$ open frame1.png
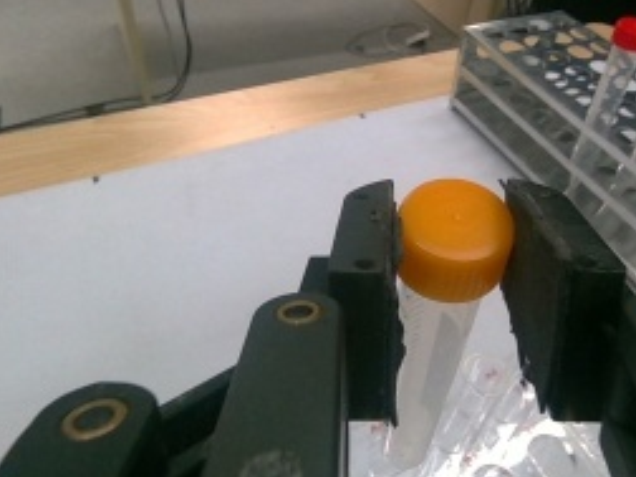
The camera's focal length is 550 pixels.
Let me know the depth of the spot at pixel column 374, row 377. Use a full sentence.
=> The spot at pixel column 374, row 377 has a depth from the camera of 8.2 centimeters.
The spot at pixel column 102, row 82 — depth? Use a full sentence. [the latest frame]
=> The camera sees the spot at pixel column 102, row 82 at a depth of 174.0 centimeters.
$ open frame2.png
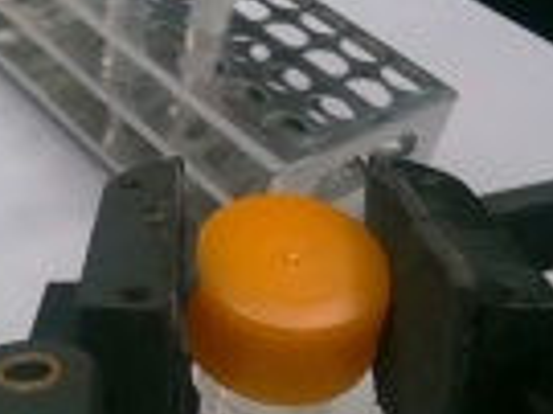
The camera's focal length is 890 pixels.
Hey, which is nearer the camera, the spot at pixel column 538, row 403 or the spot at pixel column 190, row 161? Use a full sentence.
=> Comparing the spot at pixel column 538, row 403 and the spot at pixel column 190, row 161, the smaller distance from the camera belongs to the spot at pixel column 538, row 403.
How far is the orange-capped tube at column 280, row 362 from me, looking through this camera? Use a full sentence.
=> From the viewpoint of this photo, the orange-capped tube at column 280, row 362 is 9.3 centimeters away.
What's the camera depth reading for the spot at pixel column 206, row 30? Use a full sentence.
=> Looking through the camera, the spot at pixel column 206, row 30 is about 35.8 centimeters away.
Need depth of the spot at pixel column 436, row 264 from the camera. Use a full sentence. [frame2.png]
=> The camera is separated from the spot at pixel column 436, row 264 by 8.6 centimeters.
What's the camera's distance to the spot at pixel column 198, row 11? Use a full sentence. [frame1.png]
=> The camera sees the spot at pixel column 198, row 11 at a depth of 205.7 centimeters.
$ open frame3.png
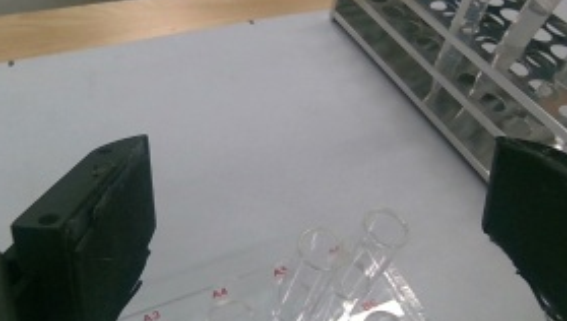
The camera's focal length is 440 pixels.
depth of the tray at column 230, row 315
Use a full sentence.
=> The distance from the camera to the tray at column 230, row 315 is 22.0 centimeters.
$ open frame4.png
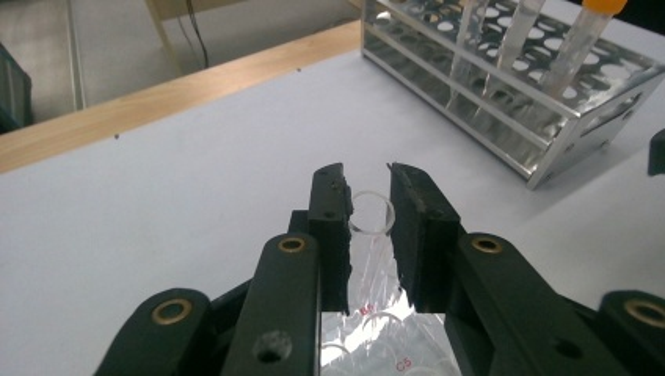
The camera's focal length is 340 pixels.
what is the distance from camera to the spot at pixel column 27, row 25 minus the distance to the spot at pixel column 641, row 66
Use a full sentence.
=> The spot at pixel column 27, row 25 is more remote from the camera than the spot at pixel column 641, row 66 by 187.3 centimeters.
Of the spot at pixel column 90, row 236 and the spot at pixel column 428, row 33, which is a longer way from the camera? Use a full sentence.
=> For the spot at pixel column 90, row 236 versus the spot at pixel column 428, row 33, the deeper object is the spot at pixel column 428, row 33.
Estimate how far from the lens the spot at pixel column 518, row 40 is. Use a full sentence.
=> The spot at pixel column 518, row 40 sits 25.7 centimeters from the camera.
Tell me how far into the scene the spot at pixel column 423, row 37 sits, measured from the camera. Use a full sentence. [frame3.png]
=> The z-distance from the camera to the spot at pixel column 423, row 37 is 32.9 centimeters.
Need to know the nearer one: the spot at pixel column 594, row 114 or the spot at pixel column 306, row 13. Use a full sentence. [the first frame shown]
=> The nearer to the camera, of the spot at pixel column 594, row 114 and the spot at pixel column 306, row 13, is the spot at pixel column 594, row 114.
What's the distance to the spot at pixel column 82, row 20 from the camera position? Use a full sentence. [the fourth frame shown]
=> The camera depth at the spot at pixel column 82, row 20 is 213.5 centimeters.
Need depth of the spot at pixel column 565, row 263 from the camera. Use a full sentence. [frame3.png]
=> Looking through the camera, the spot at pixel column 565, row 263 is about 7.7 centimeters away.
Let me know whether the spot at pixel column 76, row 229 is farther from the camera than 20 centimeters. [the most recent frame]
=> Yes.
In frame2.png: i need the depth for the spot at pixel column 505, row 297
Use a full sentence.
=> The distance between the lens and the spot at pixel column 505, row 297 is 7.8 centimeters.
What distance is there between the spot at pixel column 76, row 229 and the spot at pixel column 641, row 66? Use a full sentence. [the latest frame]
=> A string stretched from the spot at pixel column 76, row 229 to the spot at pixel column 641, row 66 would measure 42.6 centimeters.
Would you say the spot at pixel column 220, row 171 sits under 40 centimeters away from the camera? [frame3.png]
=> Yes.
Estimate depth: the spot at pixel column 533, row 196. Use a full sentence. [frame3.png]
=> As far as I can tell, the spot at pixel column 533, row 196 is 8.5 centimeters from the camera.
